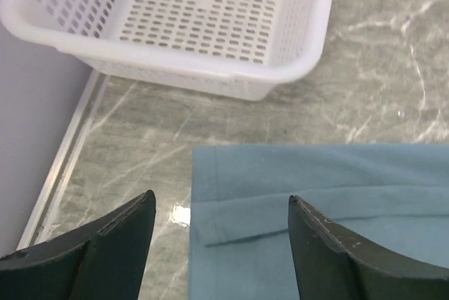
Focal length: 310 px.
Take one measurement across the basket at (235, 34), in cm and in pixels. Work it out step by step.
Physical size ≈ 24.2 cm
Edge pixels: (15, 35), (324, 35)
Size in pixels = 324 - 15 = 309 px
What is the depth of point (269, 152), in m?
0.309
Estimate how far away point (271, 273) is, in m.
0.283
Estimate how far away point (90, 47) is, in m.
0.236
